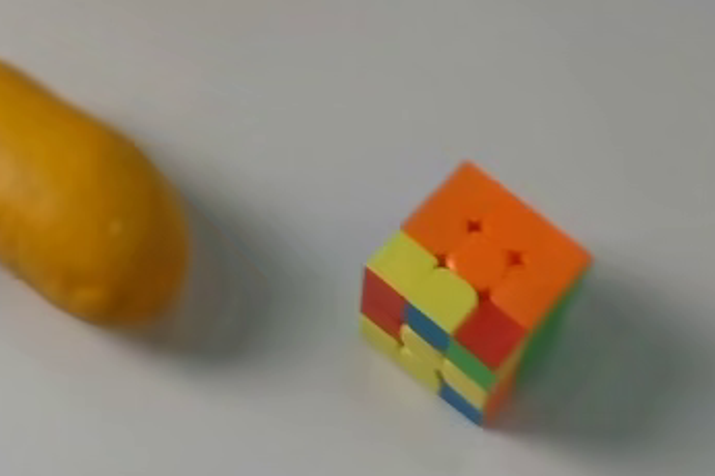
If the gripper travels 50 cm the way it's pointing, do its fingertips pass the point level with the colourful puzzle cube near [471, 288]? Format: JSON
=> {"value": true}
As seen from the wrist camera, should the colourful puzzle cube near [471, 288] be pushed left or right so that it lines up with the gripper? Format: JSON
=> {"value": "left"}
